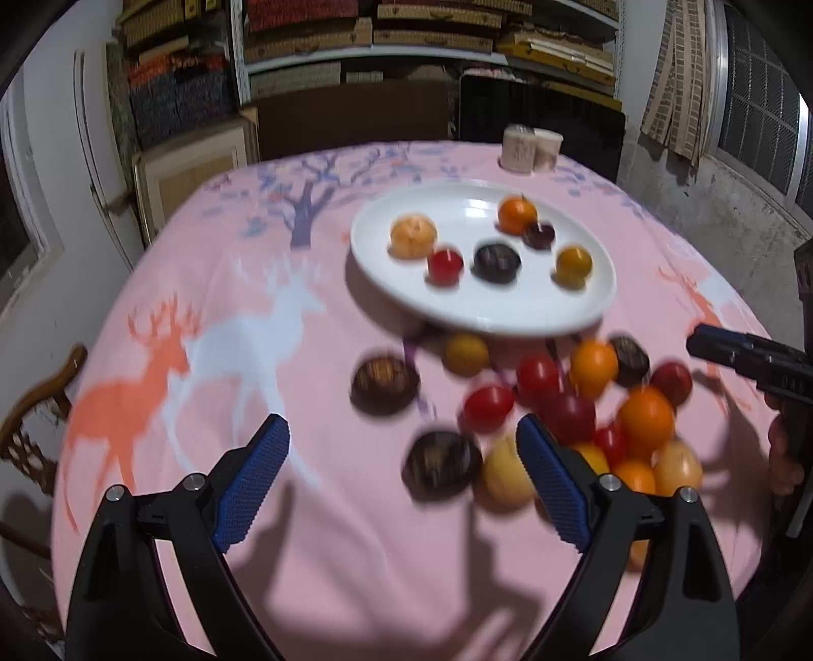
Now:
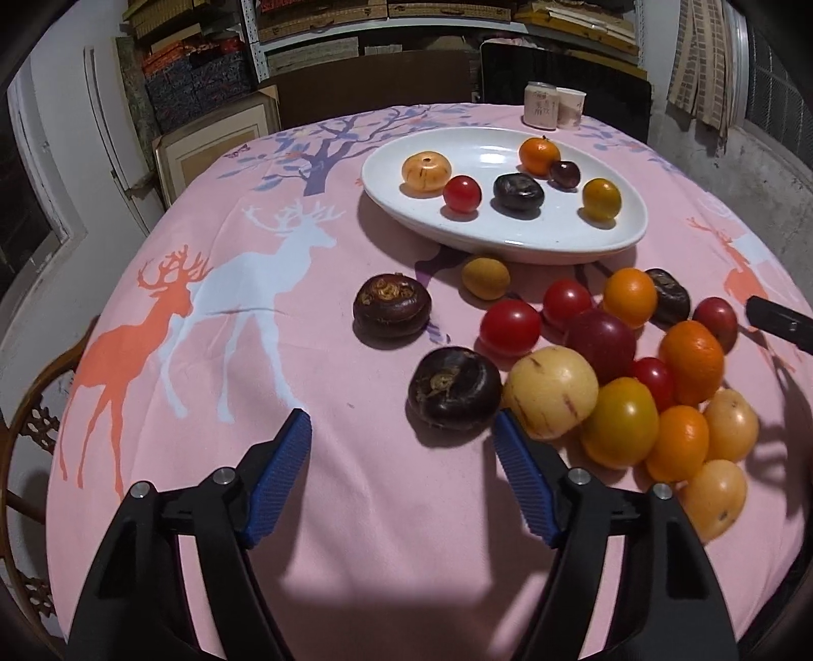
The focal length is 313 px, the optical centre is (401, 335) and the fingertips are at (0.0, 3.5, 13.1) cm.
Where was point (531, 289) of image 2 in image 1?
[506, 361]
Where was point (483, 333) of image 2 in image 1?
[466, 412]
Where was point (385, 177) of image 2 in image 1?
[373, 239]
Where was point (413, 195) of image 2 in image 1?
[400, 262]
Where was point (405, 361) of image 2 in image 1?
[399, 434]
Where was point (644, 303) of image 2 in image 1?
[606, 374]
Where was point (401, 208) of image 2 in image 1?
[389, 279]
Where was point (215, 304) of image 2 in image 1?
[215, 368]
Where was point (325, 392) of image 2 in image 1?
[330, 461]
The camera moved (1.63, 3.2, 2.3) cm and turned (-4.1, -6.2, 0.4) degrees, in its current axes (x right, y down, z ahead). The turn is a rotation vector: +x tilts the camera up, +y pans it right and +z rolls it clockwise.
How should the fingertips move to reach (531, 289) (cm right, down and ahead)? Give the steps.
Match in image 1: (506, 361)
Lens distortion: too large to triangulate
Estimated depth ≈ 18.5 cm
Right of the camera ≈ 8.2 cm
Down from the camera ≈ -2.9 cm
From the fingertips = (right, down, depth) − fingertips = (8.2, -2.9, 18.5) − (0.0, 3.5, 13.1) = (8.2, -6.4, 5.4) cm
If I closed now, would that point be between the fingertips? no
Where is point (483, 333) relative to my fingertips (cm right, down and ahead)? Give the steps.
Match in image 1: (466, 412)
Lens distortion: small
With the camera's turn undone = (466, 412) rotated by (4.1, 6.2, -0.4) degrees = (501, 390)
Parallax in y = 390 − 333 = 57 px
Pixels from centre = 390 − 335 = 55 px
Depth = (focal length × move down − pixels from centre × move ahead) / parallax = (313 × 3.2 − 55 × 2.3) / 57 = (1001.6 − 126.5) / 57 = 875.1 / 57 = 15.4 cm
Right of the camera = (x − centre x) × depth / focal length = (483 − 401) × 15.4 / 313 = 4.0 cm
Down from the camera = (y − centre y) × depth / focal length = (333 − 335) × 15.4 / 313 = -0.1 cm
From the fingertips = (right, down, depth) − fingertips = (4.0, -0.1, 15.4) − (0.0, 3.5, 13.1) = (4.0, -3.6, 2.3) cm
If I closed now, would that point be between the fingertips? no
